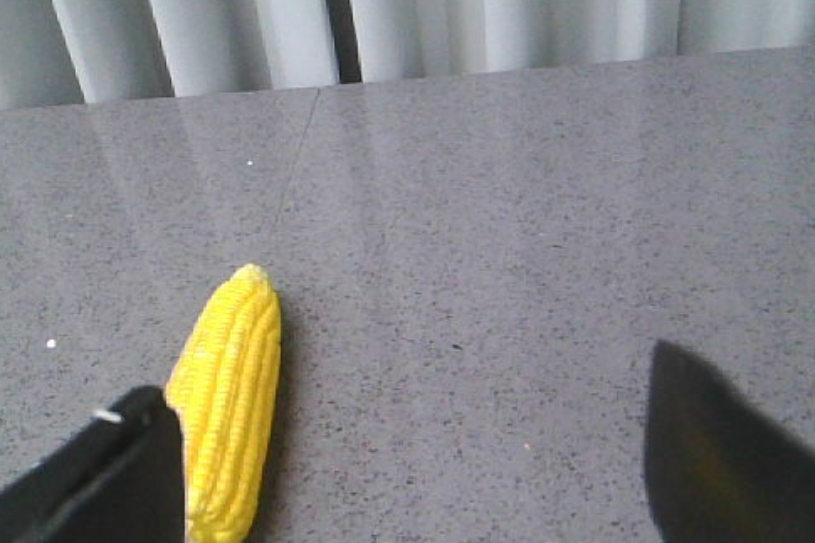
the corn lateral displacement ... left: 83 mm
the corn range from camera ... 365 mm
